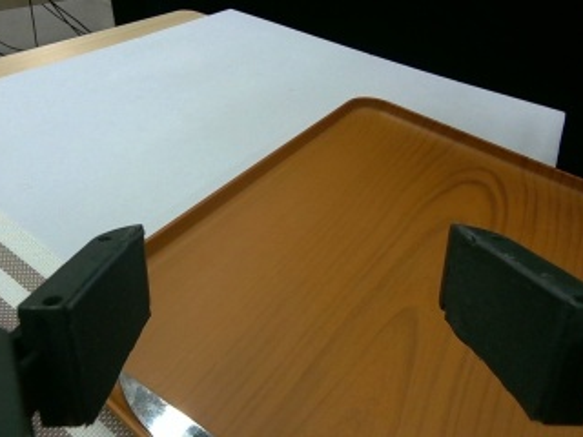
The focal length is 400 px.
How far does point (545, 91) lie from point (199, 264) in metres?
0.705

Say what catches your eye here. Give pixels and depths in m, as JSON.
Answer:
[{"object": "slim metal knife", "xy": [155, 414], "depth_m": 0.177}]

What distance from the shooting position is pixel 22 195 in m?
0.269

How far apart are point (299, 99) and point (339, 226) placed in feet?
0.672

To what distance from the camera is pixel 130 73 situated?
43.2cm

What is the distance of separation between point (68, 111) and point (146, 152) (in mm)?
100

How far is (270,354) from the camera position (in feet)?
0.693

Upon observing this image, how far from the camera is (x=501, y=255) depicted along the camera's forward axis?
84mm

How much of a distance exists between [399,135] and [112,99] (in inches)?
11.53

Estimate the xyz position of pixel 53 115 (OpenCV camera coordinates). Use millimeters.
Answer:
(-220, -95, 349)

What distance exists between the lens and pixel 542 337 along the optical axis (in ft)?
0.239

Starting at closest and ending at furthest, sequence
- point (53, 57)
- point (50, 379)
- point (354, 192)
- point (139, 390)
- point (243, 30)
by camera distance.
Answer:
point (50, 379) < point (139, 390) < point (354, 192) < point (53, 57) < point (243, 30)

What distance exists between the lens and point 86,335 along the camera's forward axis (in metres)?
0.068

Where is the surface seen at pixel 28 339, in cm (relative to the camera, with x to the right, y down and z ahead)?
(-4.4, 2.0, 6.3)

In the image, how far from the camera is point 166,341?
0.205 meters

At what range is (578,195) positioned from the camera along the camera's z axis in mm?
368

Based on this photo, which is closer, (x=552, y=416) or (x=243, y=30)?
(x=552, y=416)

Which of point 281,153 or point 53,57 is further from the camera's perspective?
point 53,57
